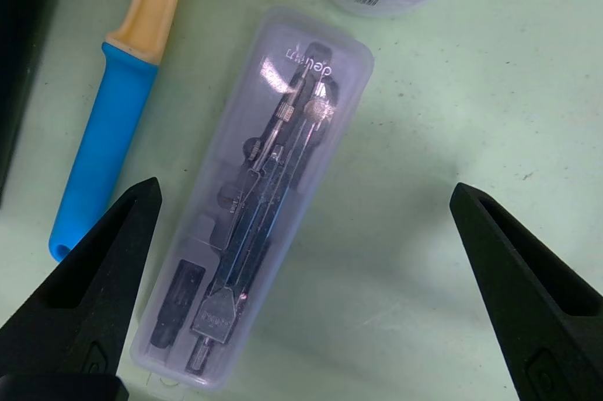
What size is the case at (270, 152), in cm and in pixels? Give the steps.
True span ≈ 13.8 cm
Opposite edges: (173, 379), (325, 26)
Span in pixels = sqrt((325 - 173)^2 + (379 - 26)^2) = 384 px
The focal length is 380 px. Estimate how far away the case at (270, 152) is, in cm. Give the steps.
Distance from the camera = focal length * true span / span in pixels = 380 * 13.8 / 384 = 13.7 cm
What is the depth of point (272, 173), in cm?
12.9
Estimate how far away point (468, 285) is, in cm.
14.3
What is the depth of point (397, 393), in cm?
15.4
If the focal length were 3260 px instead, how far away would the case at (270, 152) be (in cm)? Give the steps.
Distance from the camera = focal length * true span / span in pixels = 3260 * 13.8 / 384 = 117.2 cm
